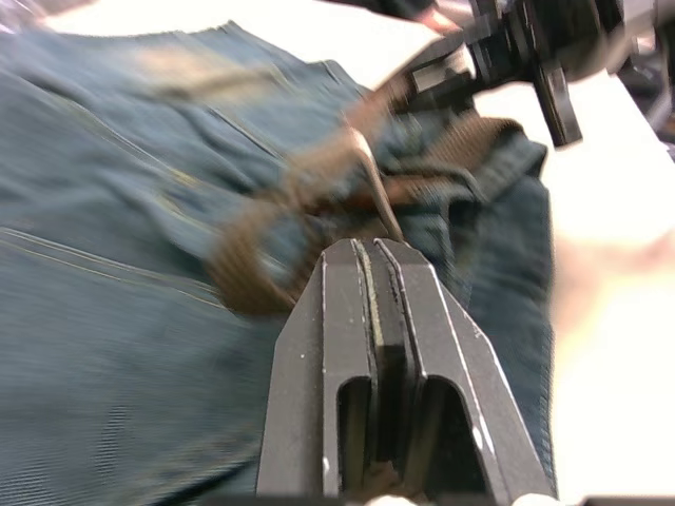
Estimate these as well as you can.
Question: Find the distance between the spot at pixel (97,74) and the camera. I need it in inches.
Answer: 13.6 inches

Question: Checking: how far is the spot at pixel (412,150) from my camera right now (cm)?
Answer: 22.1 centimeters

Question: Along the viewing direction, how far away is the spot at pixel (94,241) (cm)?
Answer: 19.2 centimeters

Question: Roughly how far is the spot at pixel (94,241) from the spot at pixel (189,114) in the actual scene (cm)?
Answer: 15.7 centimeters

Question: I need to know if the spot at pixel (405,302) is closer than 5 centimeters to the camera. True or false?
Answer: false

